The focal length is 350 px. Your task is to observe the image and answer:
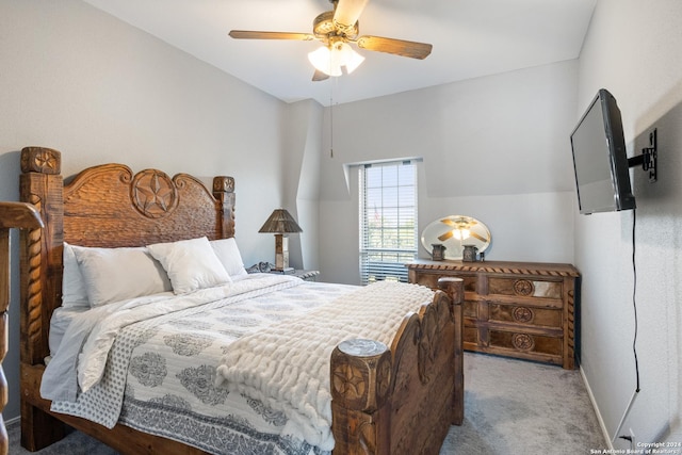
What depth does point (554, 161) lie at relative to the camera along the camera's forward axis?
3.29 m

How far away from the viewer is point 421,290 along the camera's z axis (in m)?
2.22

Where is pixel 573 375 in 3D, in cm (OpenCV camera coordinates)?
(187, 119, 281)

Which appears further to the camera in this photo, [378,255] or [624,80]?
[378,255]

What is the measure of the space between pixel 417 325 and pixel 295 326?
1.63 ft

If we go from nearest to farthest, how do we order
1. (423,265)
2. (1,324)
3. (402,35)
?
1. (1,324)
2. (402,35)
3. (423,265)

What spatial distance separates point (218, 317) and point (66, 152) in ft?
5.00

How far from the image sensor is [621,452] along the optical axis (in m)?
1.63

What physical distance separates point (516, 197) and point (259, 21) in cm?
285

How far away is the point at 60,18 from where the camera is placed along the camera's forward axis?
220 cm

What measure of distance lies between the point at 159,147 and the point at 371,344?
256 cm

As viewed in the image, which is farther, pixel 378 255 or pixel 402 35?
pixel 378 255

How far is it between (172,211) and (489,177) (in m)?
3.02

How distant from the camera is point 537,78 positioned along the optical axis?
3.20 metres

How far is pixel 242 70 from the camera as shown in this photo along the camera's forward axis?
332cm

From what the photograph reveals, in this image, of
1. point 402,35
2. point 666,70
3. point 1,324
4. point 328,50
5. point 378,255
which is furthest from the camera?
point 378,255

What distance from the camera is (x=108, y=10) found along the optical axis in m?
2.41

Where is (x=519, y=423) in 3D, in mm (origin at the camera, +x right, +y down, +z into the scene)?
(1103, 1212, 2160)

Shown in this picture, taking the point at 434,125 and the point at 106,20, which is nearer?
the point at 106,20

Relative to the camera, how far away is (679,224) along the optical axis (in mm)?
1101

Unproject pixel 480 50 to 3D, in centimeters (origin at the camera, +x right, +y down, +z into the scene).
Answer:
(115, -146, 289)

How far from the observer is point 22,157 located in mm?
1936

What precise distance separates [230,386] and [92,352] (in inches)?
30.9
